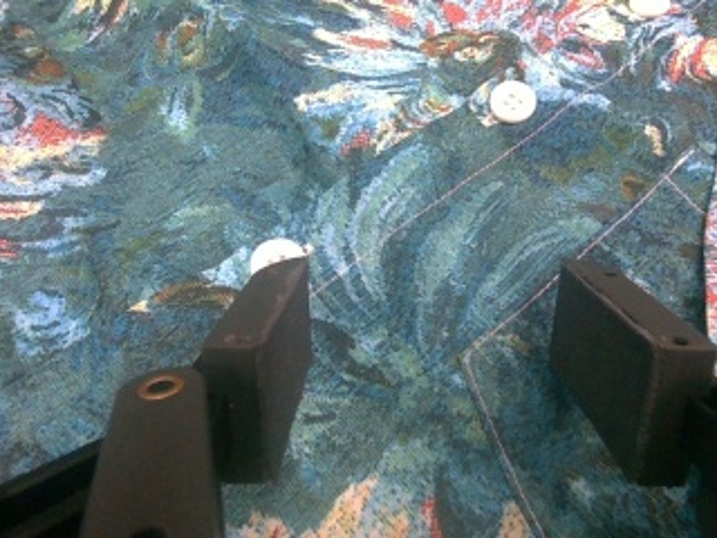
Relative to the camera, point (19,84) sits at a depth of 6.1 inches.
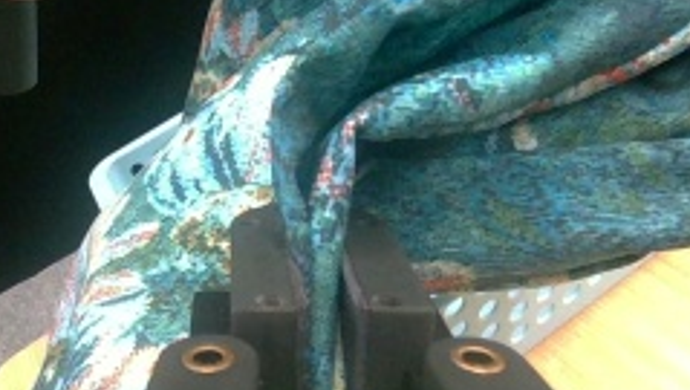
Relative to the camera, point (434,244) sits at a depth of 5.1 inches.
